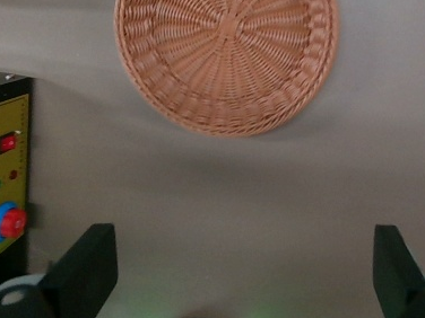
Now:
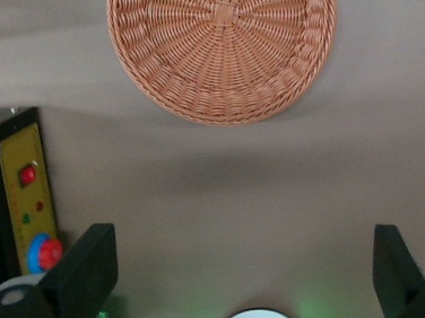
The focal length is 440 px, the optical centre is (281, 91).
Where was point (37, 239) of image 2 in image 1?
[3, 206]
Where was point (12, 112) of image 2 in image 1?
[7, 79]
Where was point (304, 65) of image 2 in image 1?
[296, 92]
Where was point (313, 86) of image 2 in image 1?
[301, 114]
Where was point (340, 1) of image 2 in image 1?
[345, 36]
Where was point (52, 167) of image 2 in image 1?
[35, 139]
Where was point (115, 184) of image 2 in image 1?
[92, 168]
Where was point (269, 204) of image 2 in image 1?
[236, 220]
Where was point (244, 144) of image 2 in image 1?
[224, 156]
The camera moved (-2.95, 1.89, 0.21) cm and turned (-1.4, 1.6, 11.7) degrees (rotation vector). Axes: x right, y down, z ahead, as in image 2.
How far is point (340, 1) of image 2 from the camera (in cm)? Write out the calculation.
Match in image 1: (345, 36)
Lens distortion: small
With the camera's turn undone = (345, 36) rotated by (1.4, -1.6, -11.7) degrees = (319, 15)
Shift in x = 319 - 340 = -21 px
Pixels from centre = 319 - 281 = 38 px
Depth = (focal length * move right - pixels from centre * move ahead) / shift = (440 * (-2.95) - 38 * 0.21) / (-21) = (-1298 - 7.98) / (-21) = -1305.98 / (-21) = 62.2 cm
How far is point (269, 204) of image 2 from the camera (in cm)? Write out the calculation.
Match in image 1: (236, 220)
Lens distortion: small
With the camera's turn undone = (236, 220) rotated by (1.4, -1.6, -11.7) degrees = (250, 216)
Shift in x = 250 - 269 = -19 px
Pixels from centre = 250 - 281 = -31 px
Depth = (focal length * move right - pixels from centre * move ahead) / shift = (440 * (-2.95) - (-31) * 0.21) / (-19) = (-1298 - (-6.51)) / (-19) = -1291.49 / (-19) = 68.0 cm
